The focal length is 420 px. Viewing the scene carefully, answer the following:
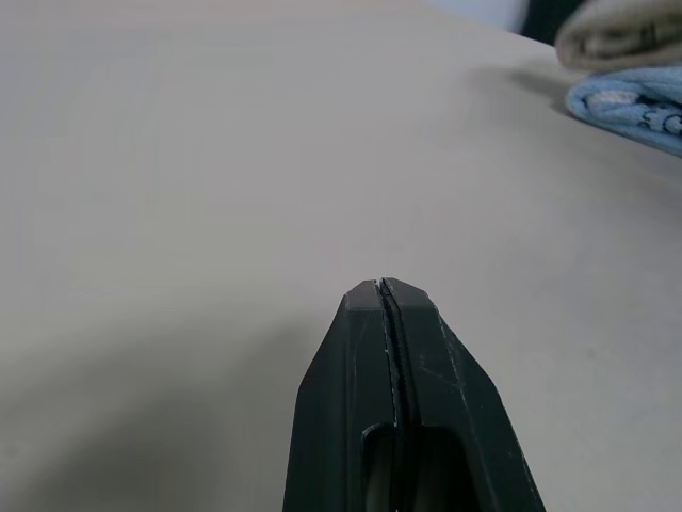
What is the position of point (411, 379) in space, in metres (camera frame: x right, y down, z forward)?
(0.011, 0.018, 0.063)

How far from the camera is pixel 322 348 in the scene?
2.81 inches

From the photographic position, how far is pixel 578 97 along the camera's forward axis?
0.33m

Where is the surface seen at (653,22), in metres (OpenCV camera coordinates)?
(0.218, -0.164, 0.290)

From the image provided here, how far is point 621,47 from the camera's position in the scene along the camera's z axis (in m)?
0.31

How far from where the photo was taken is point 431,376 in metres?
0.06

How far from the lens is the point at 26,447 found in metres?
0.10

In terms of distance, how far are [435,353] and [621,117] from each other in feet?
1.12

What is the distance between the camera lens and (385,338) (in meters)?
0.07

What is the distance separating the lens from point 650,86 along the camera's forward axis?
29.9 centimetres

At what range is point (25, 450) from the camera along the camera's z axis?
0.10 meters

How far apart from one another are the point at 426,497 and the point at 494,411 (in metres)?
0.02

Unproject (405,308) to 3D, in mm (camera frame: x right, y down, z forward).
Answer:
(12, 9, 76)

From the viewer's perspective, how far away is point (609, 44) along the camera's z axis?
1.030 feet

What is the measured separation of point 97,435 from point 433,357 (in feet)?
0.28

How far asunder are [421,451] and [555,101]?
0.41 metres

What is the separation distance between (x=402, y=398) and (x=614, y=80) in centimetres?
35.7
